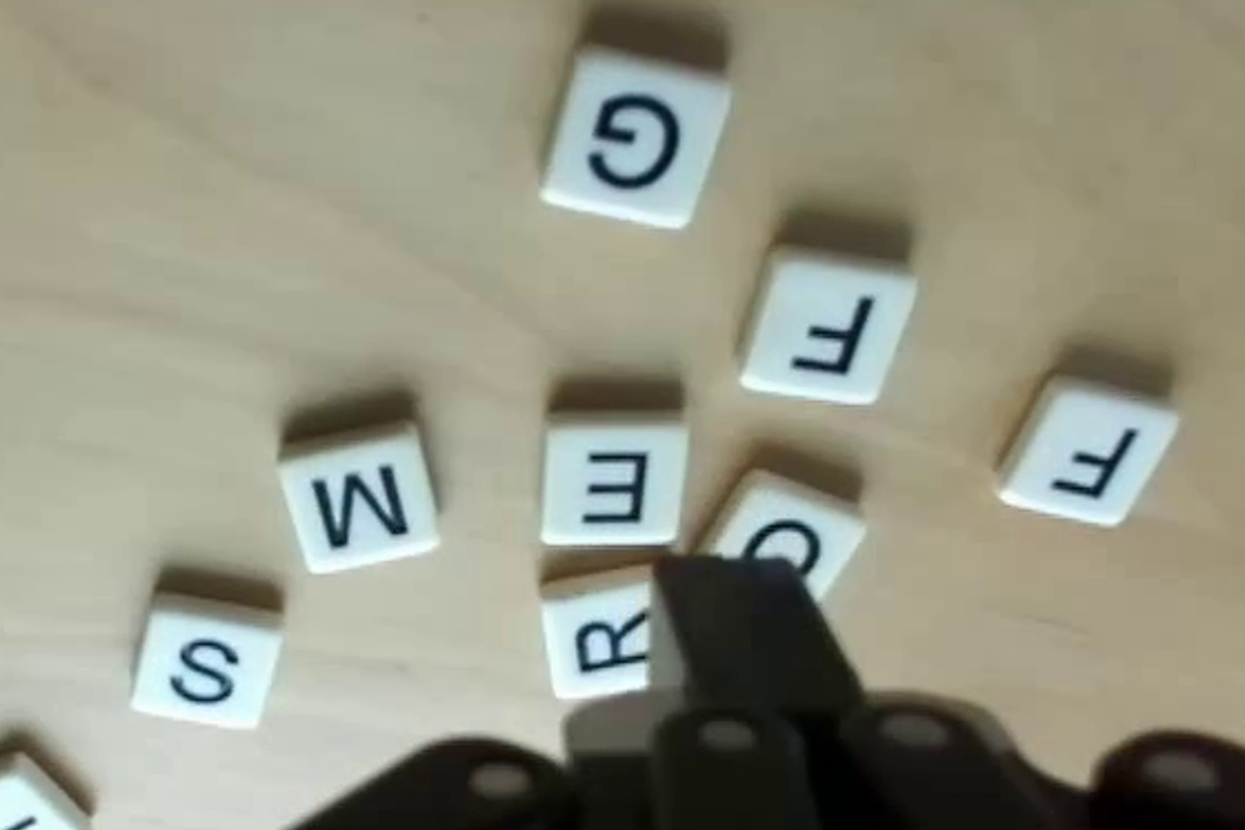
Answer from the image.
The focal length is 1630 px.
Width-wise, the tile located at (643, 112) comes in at eighteen millimetres.
